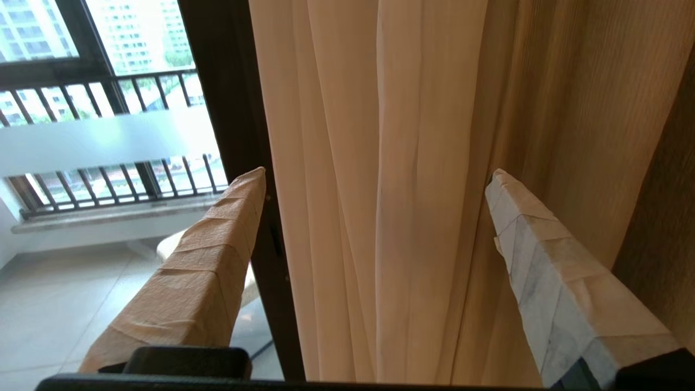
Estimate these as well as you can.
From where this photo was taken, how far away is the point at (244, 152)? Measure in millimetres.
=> I'd estimate 546 millimetres.
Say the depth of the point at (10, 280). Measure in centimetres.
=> About 203.4 centimetres from the camera.
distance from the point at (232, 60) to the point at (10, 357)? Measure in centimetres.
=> It's about 202.9 centimetres.
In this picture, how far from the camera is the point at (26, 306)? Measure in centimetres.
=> It's about 186.6 centimetres away.
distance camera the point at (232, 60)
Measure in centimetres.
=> Looks like 48.0 centimetres.
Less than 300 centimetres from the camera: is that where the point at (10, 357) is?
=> Yes.
